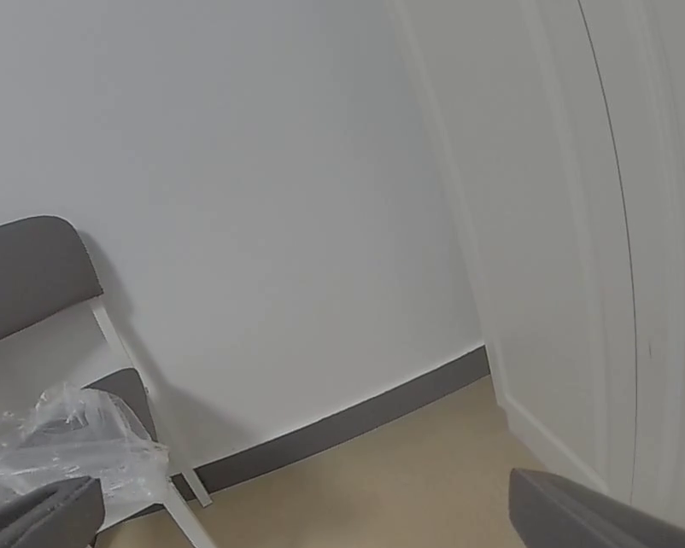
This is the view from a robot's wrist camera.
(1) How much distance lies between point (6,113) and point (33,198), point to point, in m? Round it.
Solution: Around 0.18 metres.
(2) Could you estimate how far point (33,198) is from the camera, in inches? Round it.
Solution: Around 30 inches.
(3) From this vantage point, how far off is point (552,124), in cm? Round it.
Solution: Around 42 centimetres.
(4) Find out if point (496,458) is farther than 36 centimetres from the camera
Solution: Yes.
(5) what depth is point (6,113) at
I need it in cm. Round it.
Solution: Around 70 centimetres.
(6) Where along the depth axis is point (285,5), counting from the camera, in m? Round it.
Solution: Around 0.79 metres.
